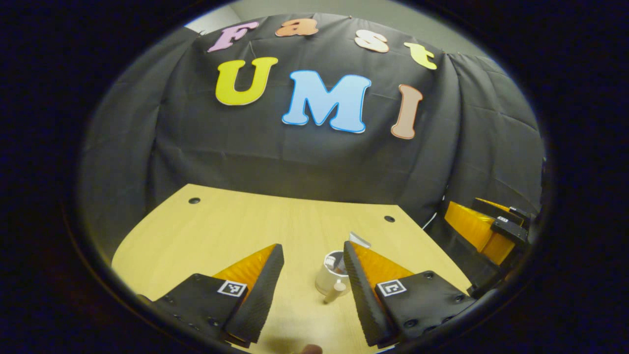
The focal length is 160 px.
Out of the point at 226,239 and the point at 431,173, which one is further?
the point at 431,173

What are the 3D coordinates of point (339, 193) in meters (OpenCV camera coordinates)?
(0.121, 0.059, 0.749)

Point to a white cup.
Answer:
[328, 278]

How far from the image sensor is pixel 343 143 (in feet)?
2.127

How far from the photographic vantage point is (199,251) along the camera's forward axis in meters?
0.339

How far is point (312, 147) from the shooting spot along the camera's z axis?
0.658m

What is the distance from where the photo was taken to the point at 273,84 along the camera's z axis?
0.538 meters

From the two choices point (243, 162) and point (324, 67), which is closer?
point (324, 67)

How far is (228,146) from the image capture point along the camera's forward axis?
63.8cm

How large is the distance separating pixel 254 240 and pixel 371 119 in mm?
690

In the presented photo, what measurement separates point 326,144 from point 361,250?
590 mm

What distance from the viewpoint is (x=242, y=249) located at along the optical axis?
16.05 inches

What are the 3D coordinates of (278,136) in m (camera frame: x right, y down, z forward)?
(-0.153, -0.222, 0.636)

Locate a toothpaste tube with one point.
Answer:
[359,240]

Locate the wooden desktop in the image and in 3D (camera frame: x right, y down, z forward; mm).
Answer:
(221, 231), at (-325, 193, 459)

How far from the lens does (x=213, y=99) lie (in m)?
0.525

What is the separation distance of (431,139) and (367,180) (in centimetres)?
39.1

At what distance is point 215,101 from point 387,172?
2.980ft

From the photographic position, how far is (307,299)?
281 millimetres
